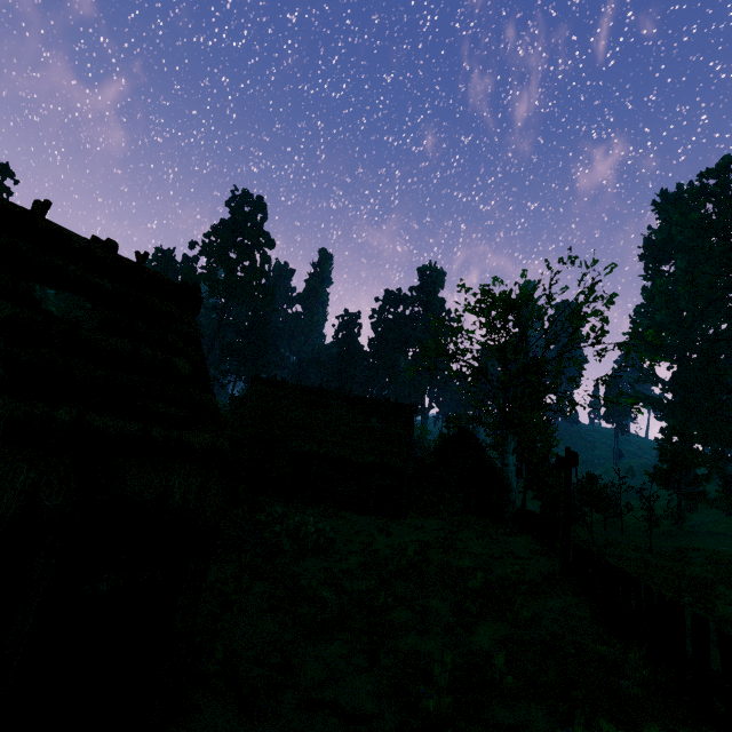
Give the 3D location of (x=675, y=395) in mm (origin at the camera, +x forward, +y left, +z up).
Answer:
(63938, -54047, -5095)

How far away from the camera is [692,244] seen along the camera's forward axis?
222ft

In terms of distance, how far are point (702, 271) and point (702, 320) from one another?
11792 mm

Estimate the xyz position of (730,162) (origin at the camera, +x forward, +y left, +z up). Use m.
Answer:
(64.62, -64.32, 35.85)

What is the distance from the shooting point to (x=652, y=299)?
243 feet

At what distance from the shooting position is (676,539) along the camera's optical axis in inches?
1436

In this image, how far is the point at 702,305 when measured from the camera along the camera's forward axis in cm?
6831

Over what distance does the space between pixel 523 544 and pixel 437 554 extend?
4.67 m

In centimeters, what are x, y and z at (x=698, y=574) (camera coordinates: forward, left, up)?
(1497, -1359, -854)

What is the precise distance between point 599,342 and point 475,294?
7.86m

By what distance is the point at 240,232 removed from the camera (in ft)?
261

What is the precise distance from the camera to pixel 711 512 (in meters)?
59.1

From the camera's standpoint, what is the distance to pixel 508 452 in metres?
21.9

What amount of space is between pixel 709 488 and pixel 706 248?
4708 centimetres

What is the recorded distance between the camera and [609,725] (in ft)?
14.9

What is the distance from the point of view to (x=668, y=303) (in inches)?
2611

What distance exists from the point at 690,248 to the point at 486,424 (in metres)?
55.2

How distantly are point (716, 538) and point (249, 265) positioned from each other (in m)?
82.4
